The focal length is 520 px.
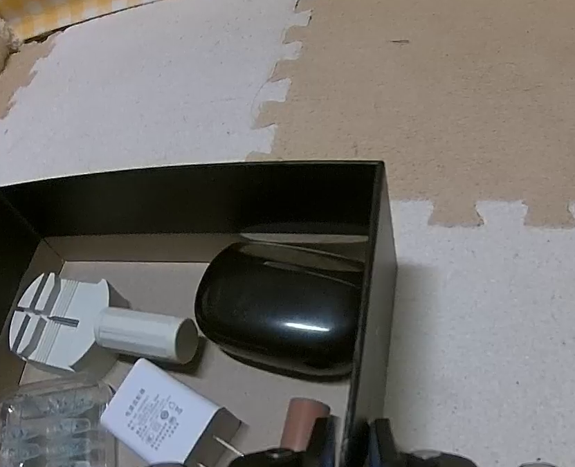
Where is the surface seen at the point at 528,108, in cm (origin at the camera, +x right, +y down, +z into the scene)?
(13.7, -7.6, 27.1)

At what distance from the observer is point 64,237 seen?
0.261 m

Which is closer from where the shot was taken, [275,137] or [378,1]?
[275,137]

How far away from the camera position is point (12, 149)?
0.387m

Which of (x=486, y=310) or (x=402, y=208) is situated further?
(x=402, y=208)

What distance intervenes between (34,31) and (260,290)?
1.677ft

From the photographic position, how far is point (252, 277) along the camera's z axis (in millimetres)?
206

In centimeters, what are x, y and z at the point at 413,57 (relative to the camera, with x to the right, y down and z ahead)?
(7.9, -11.8, 32.0)

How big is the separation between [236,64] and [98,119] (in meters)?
0.111

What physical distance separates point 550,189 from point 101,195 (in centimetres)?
21.6

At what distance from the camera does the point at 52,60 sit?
0.470 meters

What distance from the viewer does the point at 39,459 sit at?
0.659 ft

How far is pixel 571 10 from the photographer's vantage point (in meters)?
0.327

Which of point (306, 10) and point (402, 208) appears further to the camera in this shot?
point (306, 10)

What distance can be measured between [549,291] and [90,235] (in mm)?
224

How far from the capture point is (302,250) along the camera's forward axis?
8.40 inches

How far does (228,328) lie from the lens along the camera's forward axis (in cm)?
20.0

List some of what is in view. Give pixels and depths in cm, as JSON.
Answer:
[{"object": "box wall", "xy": [369, 309], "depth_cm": 13.9}]
